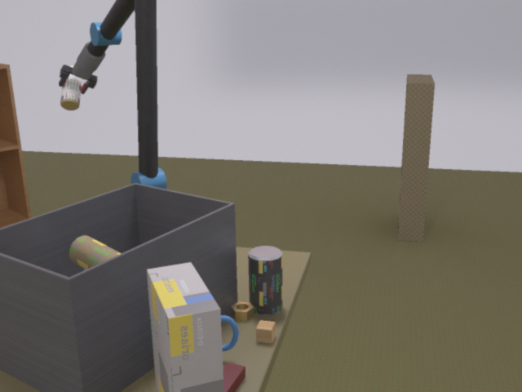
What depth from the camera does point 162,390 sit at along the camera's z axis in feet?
2.761

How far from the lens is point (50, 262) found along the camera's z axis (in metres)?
1.073

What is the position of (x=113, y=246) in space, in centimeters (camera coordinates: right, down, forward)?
(-30.2, 10.3, 119.8)

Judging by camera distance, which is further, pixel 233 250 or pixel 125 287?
pixel 233 250

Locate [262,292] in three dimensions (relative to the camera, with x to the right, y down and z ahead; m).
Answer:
(0.002, 0.184, 1.109)

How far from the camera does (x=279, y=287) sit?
3.668ft

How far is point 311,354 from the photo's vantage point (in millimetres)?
2502

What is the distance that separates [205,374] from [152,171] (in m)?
0.697

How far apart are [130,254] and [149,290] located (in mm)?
71

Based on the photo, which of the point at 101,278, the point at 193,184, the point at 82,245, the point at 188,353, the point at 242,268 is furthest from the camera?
the point at 193,184

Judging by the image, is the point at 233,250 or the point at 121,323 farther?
the point at 233,250

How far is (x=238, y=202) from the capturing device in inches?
176.57

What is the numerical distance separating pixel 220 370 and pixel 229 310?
0.373 metres

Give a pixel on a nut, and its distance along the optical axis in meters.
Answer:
(242, 311), 1.104 meters

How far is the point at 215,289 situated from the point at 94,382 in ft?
0.961

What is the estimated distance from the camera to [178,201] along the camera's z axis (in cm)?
116.3

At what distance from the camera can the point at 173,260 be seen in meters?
0.966

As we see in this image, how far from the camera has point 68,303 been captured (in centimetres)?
80.5
